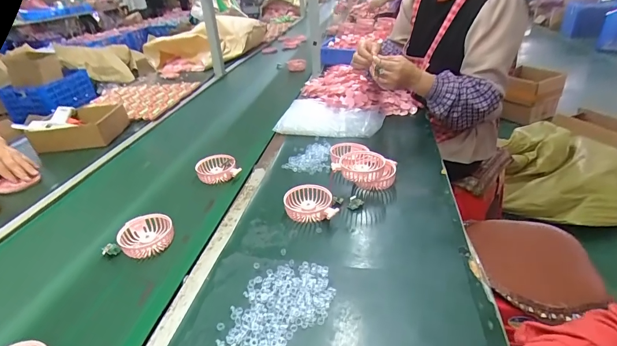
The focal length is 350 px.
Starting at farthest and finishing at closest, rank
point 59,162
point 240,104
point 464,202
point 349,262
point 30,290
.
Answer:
1. point 240,104
2. point 464,202
3. point 59,162
4. point 30,290
5. point 349,262

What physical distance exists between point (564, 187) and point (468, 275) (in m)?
1.390

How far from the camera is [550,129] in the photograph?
1.733 meters

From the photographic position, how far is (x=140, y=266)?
1.901ft

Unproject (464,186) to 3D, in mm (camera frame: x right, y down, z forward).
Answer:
(507, 44, 1129)

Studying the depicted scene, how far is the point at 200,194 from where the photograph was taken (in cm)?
72.0

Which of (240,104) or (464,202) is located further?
(240,104)

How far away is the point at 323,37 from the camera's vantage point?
185.0cm

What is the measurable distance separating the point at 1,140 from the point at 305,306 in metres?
0.883

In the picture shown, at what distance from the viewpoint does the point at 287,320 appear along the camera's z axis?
0.454 m

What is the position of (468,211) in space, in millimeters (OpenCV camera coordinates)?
(539, 130, 1170)

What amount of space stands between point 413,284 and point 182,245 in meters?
0.385

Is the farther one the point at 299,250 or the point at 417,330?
the point at 299,250

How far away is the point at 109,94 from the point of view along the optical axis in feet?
4.097

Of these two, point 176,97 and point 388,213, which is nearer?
point 388,213

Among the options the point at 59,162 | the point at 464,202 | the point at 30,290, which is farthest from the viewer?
the point at 464,202

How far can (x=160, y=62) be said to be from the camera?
65.85 inches

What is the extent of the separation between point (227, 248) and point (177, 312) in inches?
5.05

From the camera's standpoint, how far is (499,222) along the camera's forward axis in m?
0.921

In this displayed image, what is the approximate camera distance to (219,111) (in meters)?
1.490

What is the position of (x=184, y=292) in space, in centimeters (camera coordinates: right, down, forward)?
(-18.2, 17.5, 50.8)

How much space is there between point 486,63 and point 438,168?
32.2cm

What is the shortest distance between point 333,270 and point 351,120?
1.714 ft
